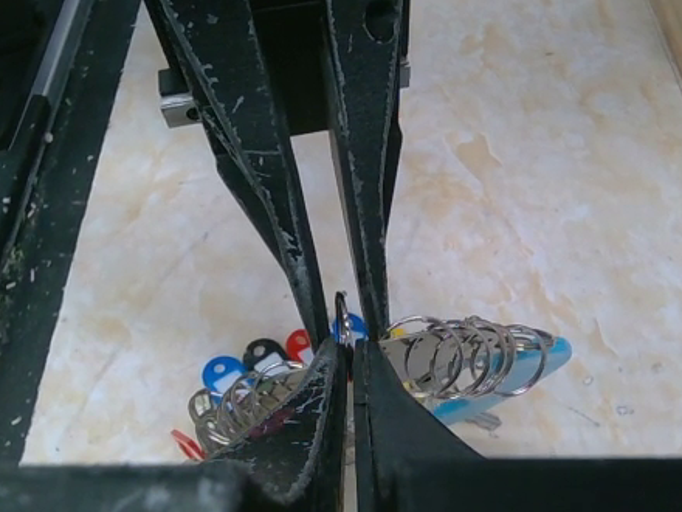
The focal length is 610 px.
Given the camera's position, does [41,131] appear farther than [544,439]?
Yes

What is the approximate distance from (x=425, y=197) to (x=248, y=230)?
11.4cm

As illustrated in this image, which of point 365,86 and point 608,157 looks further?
point 608,157

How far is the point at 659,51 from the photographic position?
0.50 m

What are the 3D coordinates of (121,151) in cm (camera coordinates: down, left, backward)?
(-6.5, 13.5, -38.4)

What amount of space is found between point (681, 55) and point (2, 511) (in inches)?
22.18

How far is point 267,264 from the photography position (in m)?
0.35

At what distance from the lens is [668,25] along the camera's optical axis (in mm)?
499

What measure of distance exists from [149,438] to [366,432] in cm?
23.6

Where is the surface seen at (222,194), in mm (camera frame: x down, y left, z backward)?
(-37, 72, -375)

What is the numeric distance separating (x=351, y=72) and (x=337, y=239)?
9.02 inches

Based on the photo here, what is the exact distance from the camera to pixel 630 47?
1.635 feet

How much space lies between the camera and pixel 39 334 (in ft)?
1.08

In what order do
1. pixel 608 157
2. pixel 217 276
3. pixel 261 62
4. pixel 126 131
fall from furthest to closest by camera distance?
pixel 608 157 → pixel 126 131 → pixel 217 276 → pixel 261 62

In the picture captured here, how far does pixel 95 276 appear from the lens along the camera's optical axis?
33.8 centimetres

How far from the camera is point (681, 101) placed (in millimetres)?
470

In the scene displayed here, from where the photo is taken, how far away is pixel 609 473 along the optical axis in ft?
0.11

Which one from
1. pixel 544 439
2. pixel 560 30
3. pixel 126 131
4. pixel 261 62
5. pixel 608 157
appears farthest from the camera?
pixel 560 30

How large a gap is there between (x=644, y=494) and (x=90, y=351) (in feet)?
1.05

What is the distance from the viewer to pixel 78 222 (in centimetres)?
37.1

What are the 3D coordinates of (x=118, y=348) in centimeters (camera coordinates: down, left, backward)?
(4.8, 11.5, -31.8)

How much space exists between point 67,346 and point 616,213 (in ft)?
1.14

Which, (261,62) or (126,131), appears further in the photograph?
(126,131)
